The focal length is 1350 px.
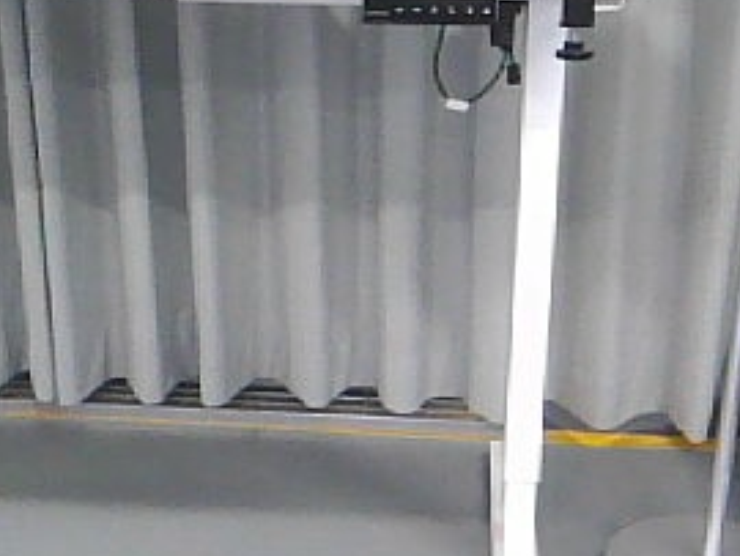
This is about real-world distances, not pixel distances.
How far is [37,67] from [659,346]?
1.070 meters

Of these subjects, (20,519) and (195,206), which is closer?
(20,519)

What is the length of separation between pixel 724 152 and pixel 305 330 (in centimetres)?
71.0

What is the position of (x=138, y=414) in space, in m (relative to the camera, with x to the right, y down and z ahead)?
(-0.386, 0.230, 2.259)

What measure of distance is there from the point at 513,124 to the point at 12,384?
95.4cm

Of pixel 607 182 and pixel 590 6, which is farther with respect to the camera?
pixel 607 182

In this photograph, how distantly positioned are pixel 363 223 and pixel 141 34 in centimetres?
44.8

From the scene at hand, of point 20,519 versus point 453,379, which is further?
point 453,379

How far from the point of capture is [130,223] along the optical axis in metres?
2.157

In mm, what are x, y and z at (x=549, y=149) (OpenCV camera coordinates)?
(208, -149, 1588)

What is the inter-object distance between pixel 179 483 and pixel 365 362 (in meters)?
0.398

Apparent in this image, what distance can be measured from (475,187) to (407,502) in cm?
50.1

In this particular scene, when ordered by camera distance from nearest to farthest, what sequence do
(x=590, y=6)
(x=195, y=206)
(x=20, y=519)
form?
(x=590, y=6)
(x=20, y=519)
(x=195, y=206)

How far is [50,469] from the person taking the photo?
2.103 metres

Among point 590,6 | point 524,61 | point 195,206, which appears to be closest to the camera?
point 590,6

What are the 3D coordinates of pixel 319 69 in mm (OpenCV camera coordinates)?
(-77, -312, 2070)

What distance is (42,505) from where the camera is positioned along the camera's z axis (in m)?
1.993

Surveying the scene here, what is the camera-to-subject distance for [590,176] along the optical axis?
2.116 m

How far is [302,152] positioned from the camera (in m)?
2.111

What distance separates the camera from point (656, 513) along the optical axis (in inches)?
79.03

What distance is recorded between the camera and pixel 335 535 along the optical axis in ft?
6.350

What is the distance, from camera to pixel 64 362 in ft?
7.343

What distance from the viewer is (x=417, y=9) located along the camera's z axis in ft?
4.269
